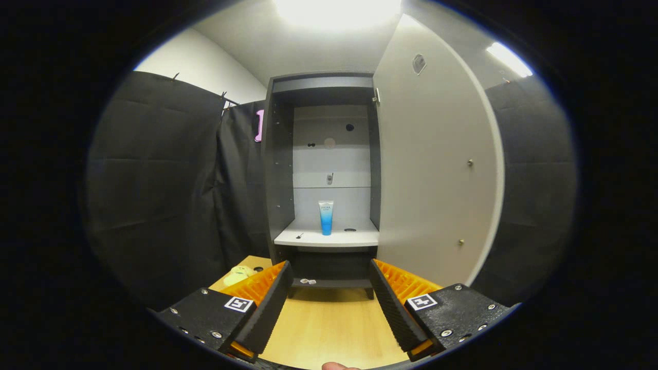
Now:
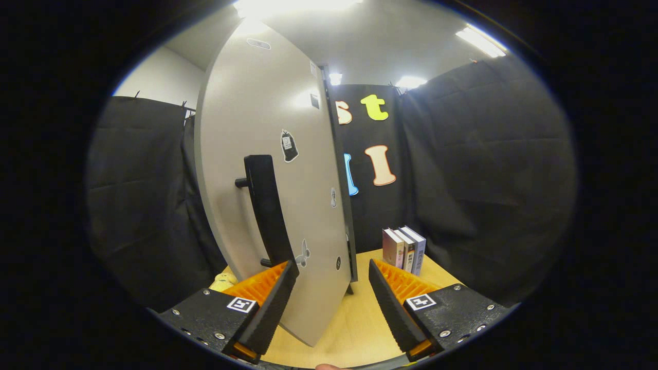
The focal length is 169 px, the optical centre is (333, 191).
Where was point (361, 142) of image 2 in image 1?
hidden
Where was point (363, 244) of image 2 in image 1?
hidden
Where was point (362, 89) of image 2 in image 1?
hidden
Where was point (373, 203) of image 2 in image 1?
hidden
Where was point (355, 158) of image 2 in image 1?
hidden
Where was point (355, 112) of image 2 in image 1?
hidden
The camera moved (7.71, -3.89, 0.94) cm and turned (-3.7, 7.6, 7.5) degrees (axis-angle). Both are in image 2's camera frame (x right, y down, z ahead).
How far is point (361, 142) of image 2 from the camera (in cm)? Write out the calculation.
Same point in image 1: hidden, so can't triangulate
Depth ≈ 116.4 cm
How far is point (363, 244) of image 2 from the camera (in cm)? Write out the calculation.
Same point in image 1: hidden, so can't triangulate
Depth ≈ 119.9 cm
